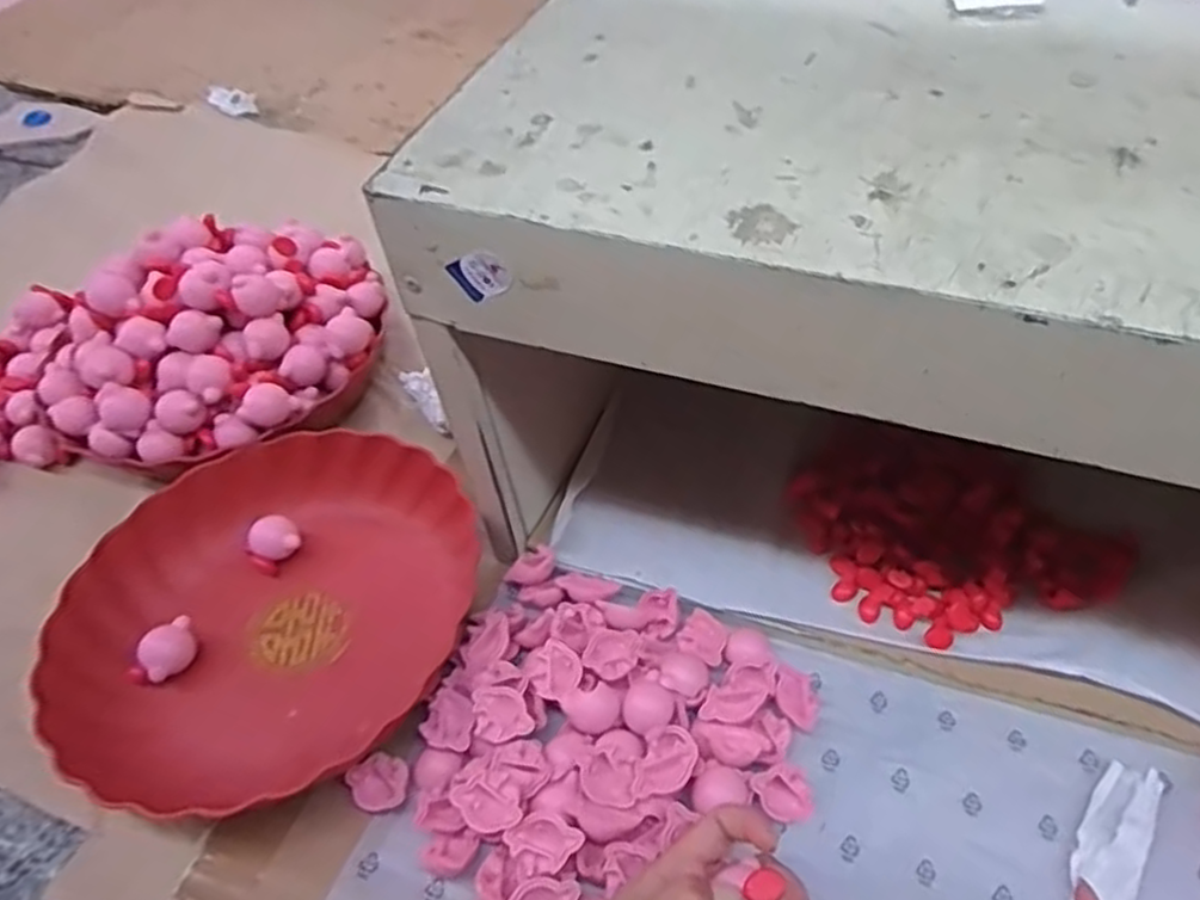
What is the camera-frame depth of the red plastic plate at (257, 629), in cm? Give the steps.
Edge pixels: (48, 615), (466, 615)
True size across the line of sight ≈ 25.0 cm
Size in pixels = 466 - 48 = 418 px
Focal length ≈ 830 px
Distance = focal length × true size / size in pixels = 830 × 25.0 / 418 = 49.6 cm
